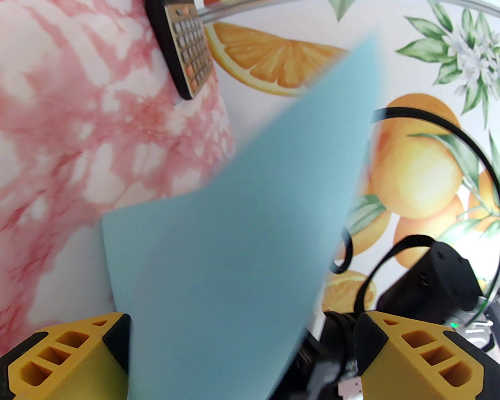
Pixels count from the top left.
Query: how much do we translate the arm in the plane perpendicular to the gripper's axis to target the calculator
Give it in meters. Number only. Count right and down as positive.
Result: (-0.057, -0.151)
